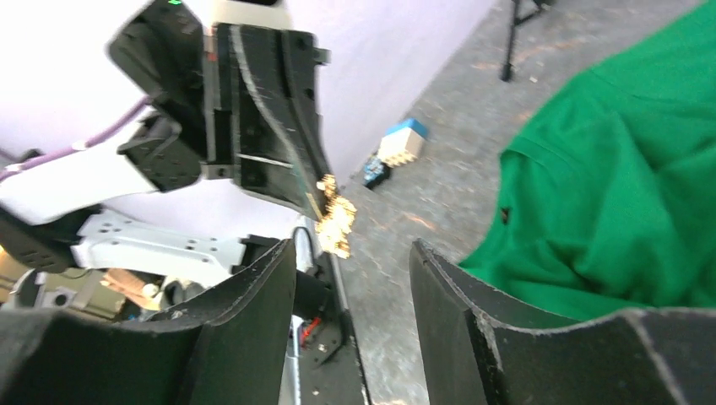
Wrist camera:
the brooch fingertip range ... 3.1 cm
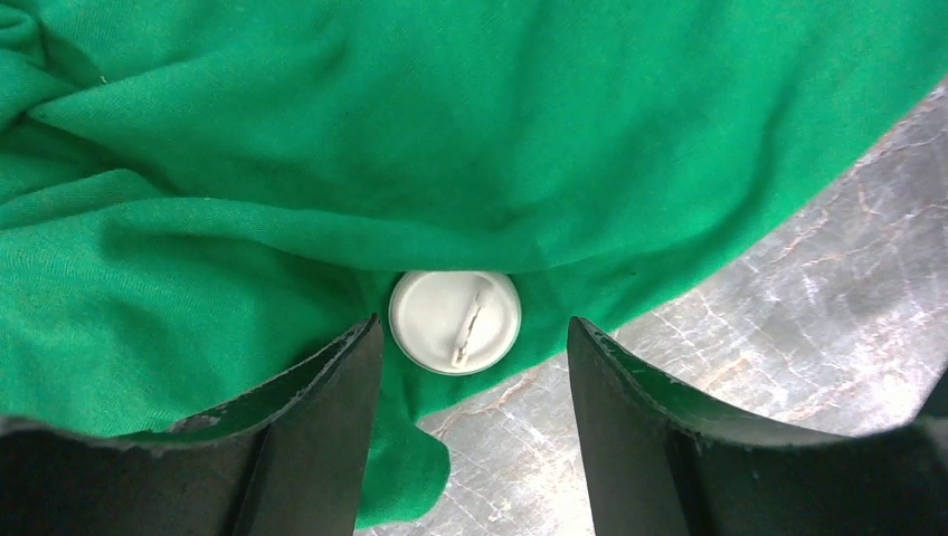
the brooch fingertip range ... 1.0 cm
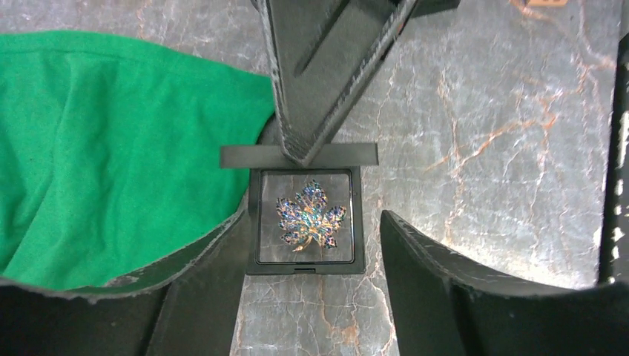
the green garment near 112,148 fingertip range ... 19.3 cm
